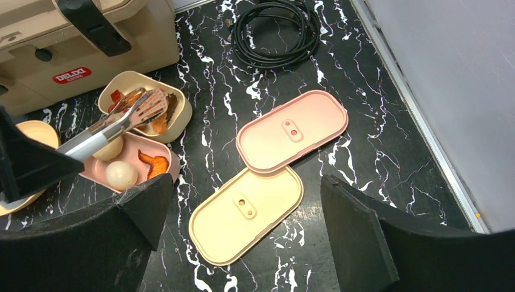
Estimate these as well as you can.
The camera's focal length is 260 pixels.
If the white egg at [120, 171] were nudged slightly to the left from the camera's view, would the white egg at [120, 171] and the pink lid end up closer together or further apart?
Further apart.
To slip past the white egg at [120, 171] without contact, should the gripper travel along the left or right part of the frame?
Right.
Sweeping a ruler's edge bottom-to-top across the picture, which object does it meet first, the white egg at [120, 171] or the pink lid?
The white egg.
